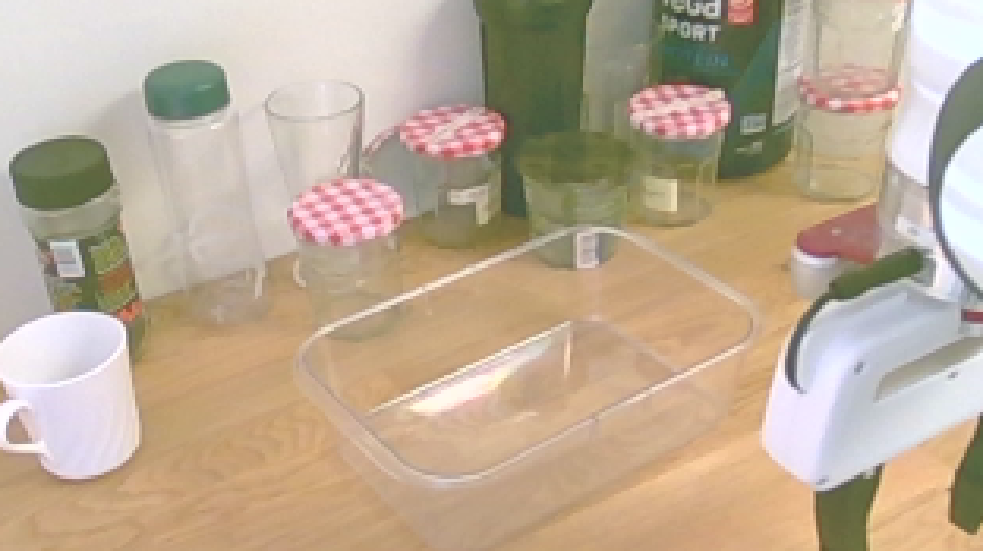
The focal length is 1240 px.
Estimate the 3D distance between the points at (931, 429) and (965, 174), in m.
0.202
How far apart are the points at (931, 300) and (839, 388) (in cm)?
5.6
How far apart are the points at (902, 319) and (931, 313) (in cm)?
1.5
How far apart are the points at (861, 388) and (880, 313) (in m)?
0.032
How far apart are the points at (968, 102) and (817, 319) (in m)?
0.130
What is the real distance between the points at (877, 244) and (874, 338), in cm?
5.5
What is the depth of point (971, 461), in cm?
62.8
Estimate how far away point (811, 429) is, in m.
0.512
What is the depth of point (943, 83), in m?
0.465
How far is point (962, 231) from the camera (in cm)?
38.3
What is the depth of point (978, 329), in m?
0.519
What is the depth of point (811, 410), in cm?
50.9
